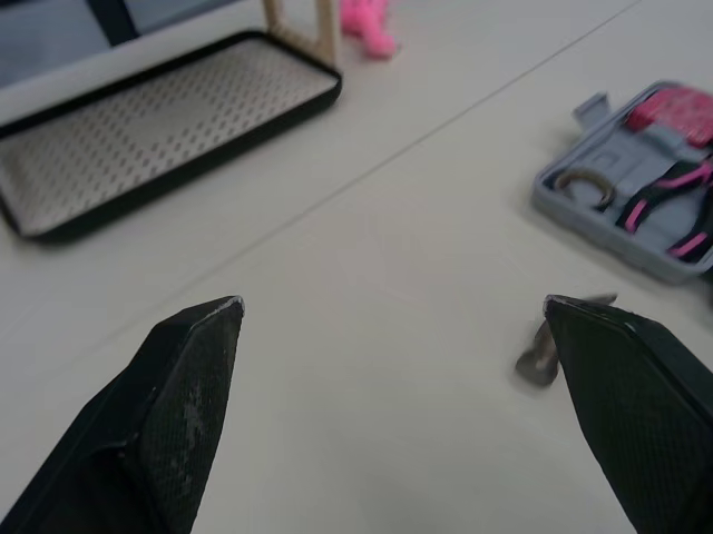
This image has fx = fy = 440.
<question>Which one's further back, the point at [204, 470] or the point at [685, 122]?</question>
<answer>the point at [685, 122]</answer>
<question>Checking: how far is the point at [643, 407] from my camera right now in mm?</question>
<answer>69 millimeters</answer>
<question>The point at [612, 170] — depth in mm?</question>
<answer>327 millimeters</answer>
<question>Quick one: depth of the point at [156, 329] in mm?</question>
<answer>75 millimeters</answer>
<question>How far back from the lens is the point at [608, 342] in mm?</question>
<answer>79 millimeters</answer>
